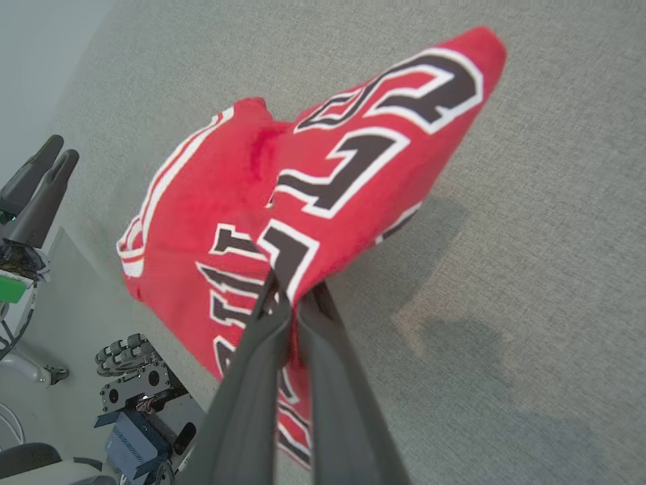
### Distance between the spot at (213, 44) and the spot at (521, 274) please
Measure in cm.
32.1

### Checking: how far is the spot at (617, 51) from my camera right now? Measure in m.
0.200

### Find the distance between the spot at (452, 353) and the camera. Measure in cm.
19.8

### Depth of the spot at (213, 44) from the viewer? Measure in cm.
30.9

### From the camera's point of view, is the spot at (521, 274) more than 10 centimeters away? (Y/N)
Y

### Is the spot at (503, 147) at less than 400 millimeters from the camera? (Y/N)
Y

